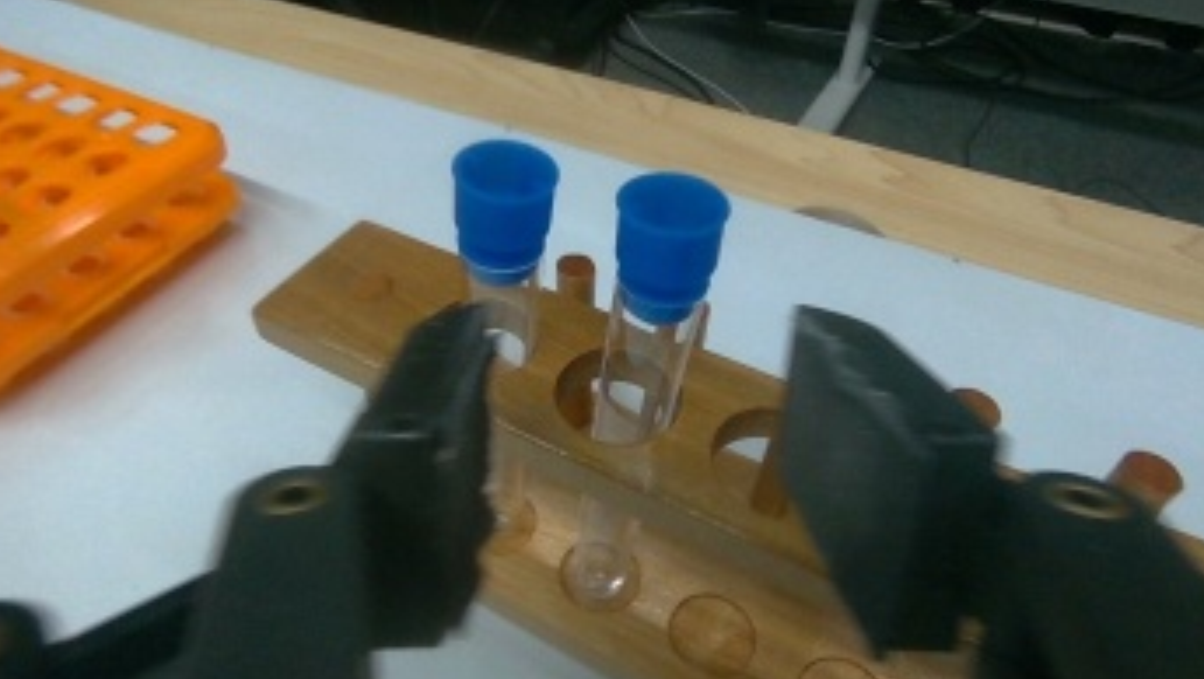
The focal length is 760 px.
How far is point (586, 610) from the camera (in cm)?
18.0
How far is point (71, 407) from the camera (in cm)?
24.6
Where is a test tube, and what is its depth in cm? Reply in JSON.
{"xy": [673, 204], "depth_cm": 11.0}
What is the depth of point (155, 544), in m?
0.211
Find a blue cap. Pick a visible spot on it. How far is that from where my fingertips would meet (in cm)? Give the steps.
Where the fingertips would meet: pixel (621, 371), depth ~ 11.2 cm
Blue cap: pixel (505, 173), depth ~ 11.6 cm
Ahead = object depth - fingertip depth = 11.6 - 11.2 = 0.4 cm
Right of the fingertips ~ -1.7 cm
Down from the fingertips ~ -3.0 cm
Straight-line distance = sqrt(ahead**2 + right**2 + down**2) = sqrt(0.4**2 + (-1.7)**2 + (-3.0)**2) = 3.5 cm
